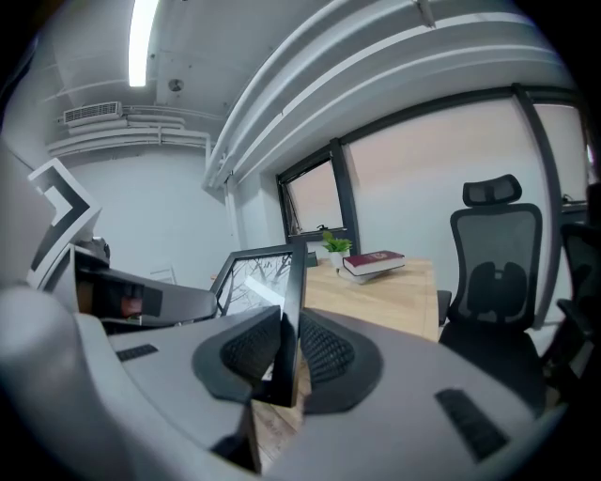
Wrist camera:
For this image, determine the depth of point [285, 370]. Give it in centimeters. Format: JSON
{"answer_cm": 9}
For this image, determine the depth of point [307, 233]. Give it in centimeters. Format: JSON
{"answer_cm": 165}
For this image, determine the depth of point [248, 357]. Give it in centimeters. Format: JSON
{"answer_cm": 7}
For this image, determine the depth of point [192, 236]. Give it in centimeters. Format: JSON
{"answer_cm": 195}
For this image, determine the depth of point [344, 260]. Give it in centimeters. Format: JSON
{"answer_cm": 63}
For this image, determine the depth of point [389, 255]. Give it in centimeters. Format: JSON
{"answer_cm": 52}
